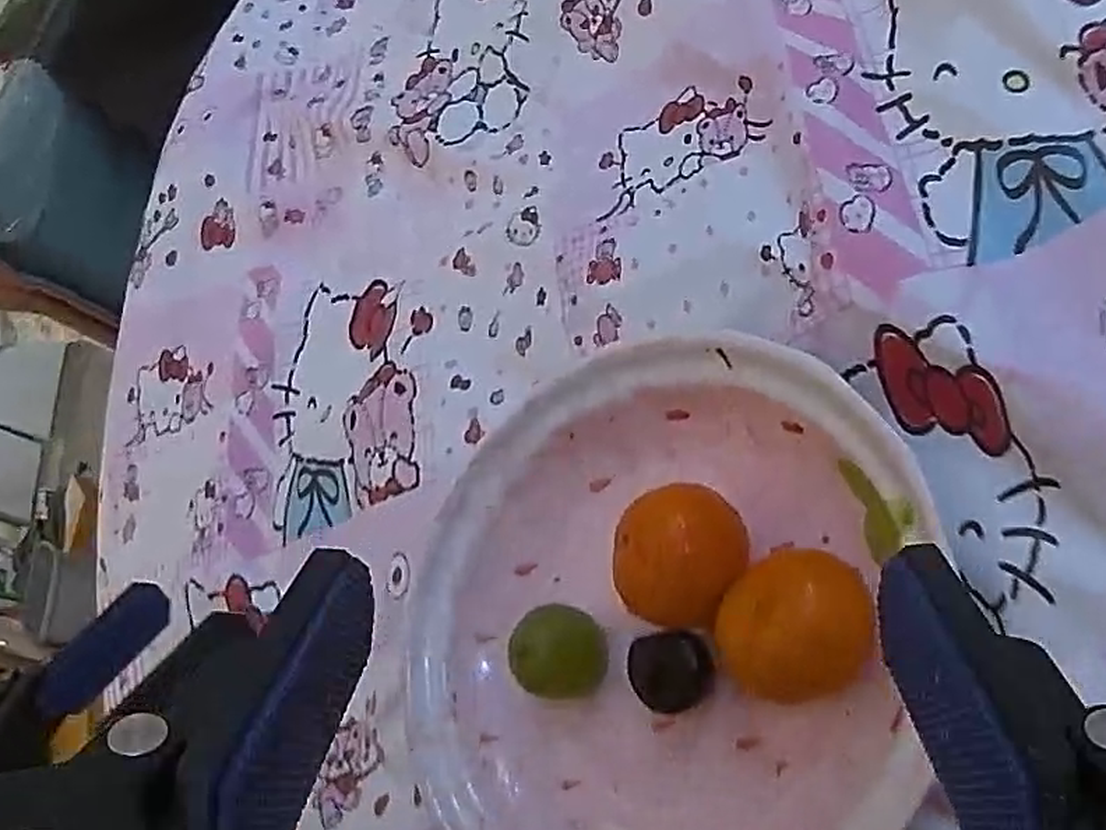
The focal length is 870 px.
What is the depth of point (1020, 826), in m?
0.07
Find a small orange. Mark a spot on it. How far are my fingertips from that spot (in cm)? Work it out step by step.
Where the fingertips would meet: pixel (632, 575), depth ≈ 12.9 cm
Small orange: pixel (677, 540), depth ≈ 24.0 cm
Forward = object depth - fingertip depth = 24.0 - 12.9 = 11.1 cm
Right of the fingertips ≈ 1.4 cm
Down from the fingertips ≈ 2.1 cm
Total distance = √(forward² + right² + down²) = √(11.1² + 1.4² + 2.1²) = 11.4 cm
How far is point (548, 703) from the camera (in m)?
0.28
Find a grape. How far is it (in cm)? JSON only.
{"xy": [555, 653], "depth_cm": 26.2}
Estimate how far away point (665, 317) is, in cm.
29.5
